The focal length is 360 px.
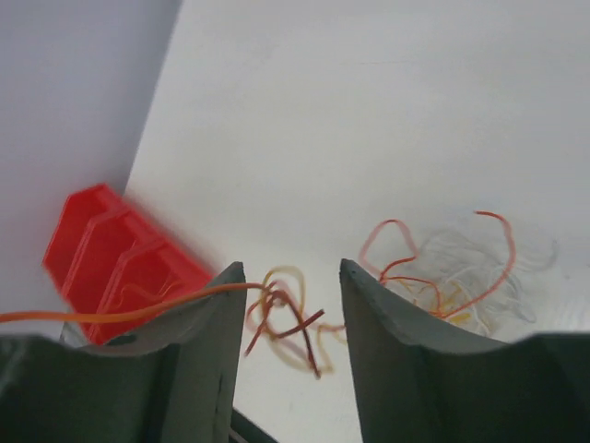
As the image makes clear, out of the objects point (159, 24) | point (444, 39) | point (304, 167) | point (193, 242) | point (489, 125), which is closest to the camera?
point (489, 125)

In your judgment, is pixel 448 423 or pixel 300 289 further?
pixel 300 289

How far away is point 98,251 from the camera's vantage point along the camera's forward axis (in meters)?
0.578

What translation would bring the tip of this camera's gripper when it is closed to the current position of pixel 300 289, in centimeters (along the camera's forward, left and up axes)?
(27.0, -0.6, -5.6)

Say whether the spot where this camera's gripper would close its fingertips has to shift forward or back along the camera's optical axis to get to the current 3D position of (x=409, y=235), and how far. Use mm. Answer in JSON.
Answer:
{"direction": "forward", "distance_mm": 209}

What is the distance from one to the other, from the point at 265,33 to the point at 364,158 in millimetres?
279

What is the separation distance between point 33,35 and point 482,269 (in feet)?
2.389

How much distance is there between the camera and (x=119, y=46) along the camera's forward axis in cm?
67.6

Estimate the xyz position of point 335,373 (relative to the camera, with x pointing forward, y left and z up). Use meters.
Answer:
(0.376, -0.041, -0.154)

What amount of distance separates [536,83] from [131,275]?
0.521 m

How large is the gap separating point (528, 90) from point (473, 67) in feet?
0.191

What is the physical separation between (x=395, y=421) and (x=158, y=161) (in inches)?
25.22

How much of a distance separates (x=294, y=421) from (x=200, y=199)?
0.332 metres

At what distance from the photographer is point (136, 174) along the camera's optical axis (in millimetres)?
667

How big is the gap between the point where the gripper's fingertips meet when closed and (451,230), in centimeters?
23.9

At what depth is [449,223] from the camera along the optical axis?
33.9 centimetres

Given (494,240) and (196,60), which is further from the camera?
(196,60)

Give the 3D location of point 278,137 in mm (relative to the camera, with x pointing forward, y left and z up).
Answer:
(482, 23, 118)

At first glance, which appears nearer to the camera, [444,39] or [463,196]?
[463,196]

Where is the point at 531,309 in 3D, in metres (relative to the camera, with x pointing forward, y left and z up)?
(0.291, -0.192, -0.068)

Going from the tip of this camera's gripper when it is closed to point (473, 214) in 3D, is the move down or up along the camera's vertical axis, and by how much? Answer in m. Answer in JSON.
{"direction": "up", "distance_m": 0.028}

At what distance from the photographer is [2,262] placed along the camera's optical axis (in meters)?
0.618

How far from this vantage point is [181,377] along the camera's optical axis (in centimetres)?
6.6

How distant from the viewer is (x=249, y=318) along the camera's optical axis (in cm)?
45.4

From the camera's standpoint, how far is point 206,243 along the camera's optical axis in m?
0.524

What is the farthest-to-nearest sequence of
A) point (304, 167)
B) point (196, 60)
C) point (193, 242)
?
point (196, 60), point (193, 242), point (304, 167)

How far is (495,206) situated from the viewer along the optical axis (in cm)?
32.0
